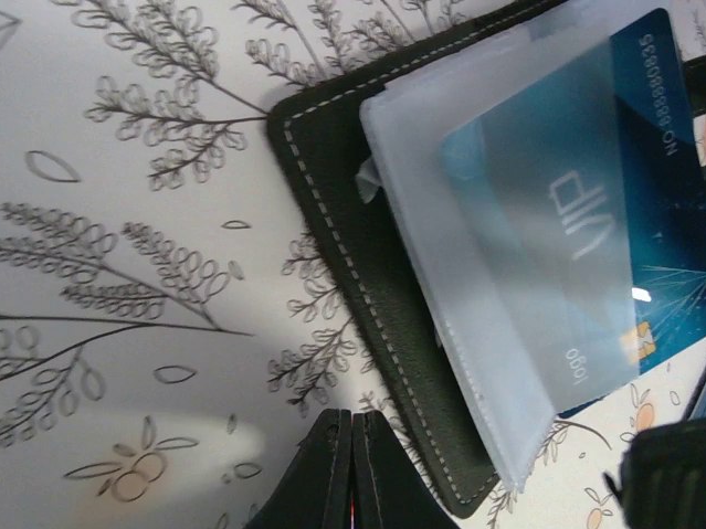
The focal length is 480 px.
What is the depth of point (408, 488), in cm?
6.2
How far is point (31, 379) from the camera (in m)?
0.069
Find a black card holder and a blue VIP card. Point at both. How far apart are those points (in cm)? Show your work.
Black card holder: at (313, 122), depth: about 8.7 cm
Blue VIP card: at (573, 159), depth: about 10.0 cm
Difference across the image: about 5.4 cm
Depth difference = 10.0 - 8.7 = 1.3 cm
Straight-line distance = sqrt(difference across the image^2 + depth difference^2) = sqrt(5.4^2 + 1.3^2) = 5.6 cm
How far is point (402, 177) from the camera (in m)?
0.089
